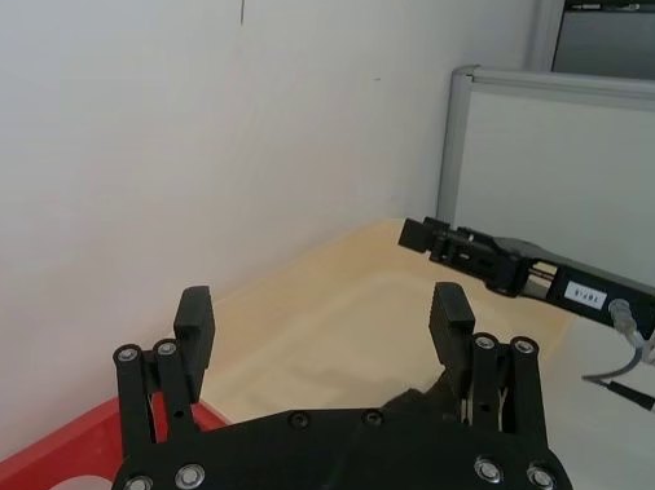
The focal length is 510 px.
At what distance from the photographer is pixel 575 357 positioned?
611 mm

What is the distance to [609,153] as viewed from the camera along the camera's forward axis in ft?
2.190

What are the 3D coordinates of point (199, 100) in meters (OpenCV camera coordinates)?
(-0.108, -0.122, 0.429)

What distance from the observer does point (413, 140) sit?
726mm

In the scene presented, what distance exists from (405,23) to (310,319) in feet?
1.212

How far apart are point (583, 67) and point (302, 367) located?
2.360 feet

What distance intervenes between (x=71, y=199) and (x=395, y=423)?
0.346m

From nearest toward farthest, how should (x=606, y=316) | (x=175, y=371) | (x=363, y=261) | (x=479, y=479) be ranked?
(x=479, y=479) < (x=175, y=371) < (x=606, y=316) < (x=363, y=261)

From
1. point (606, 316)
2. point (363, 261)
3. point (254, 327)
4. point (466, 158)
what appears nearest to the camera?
point (606, 316)

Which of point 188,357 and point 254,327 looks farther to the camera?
point 254,327

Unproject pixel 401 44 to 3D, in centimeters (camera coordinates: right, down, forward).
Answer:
(8.9, -24.1, 62.2)

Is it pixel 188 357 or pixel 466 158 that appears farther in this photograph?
pixel 466 158

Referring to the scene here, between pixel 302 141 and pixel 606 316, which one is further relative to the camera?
pixel 302 141

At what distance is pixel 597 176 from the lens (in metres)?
0.685

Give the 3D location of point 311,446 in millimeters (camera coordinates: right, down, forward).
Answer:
(-3, 41, 102)

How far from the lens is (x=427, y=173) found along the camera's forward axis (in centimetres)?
79.1

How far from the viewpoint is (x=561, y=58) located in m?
0.899

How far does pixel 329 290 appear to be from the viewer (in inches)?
24.28

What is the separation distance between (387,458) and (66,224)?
351 mm

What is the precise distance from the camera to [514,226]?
0.775m

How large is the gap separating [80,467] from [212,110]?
0.297 meters

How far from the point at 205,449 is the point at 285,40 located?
17.32 inches

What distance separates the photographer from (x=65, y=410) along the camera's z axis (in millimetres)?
413
